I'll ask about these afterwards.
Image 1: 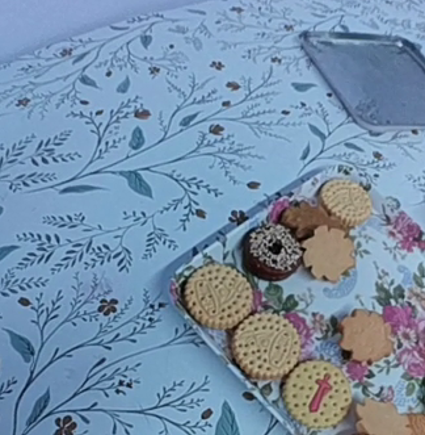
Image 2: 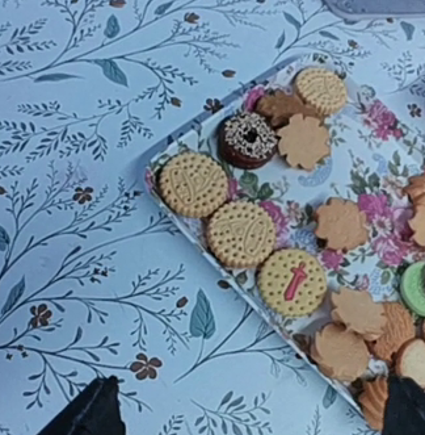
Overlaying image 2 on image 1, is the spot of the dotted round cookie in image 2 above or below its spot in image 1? above
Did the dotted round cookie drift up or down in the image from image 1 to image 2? up
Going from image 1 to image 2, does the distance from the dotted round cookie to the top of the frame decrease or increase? decrease
